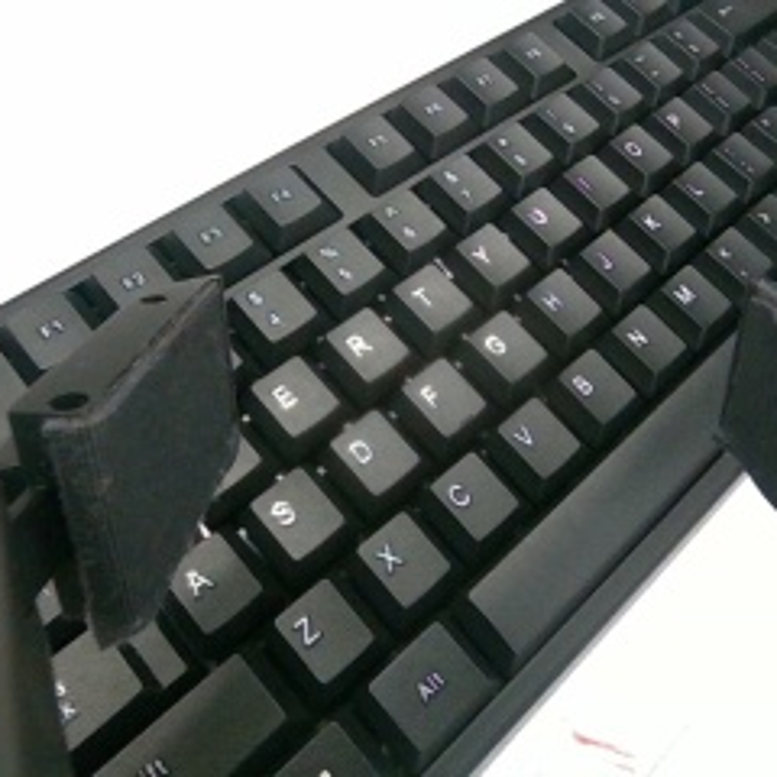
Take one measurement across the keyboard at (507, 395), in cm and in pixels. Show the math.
Actual size: about 13.1 cm
Edge pixels: (353, 113), (621, 605)
Apparent size = sqrt((621 - 353)^2 + (605 - 113)^2) = 560 px
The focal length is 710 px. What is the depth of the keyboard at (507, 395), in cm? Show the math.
Depth = focal length * actual size / apparent size = 710 * 13.1 / 560 = 16.6 cm
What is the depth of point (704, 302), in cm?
16.7
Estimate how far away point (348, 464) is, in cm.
13.6
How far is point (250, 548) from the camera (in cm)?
12.9
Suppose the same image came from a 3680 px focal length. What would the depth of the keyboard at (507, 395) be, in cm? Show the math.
Depth = focal length * actual size / apparent size = 3680 * 13.1 / 560 = 86.1 cm
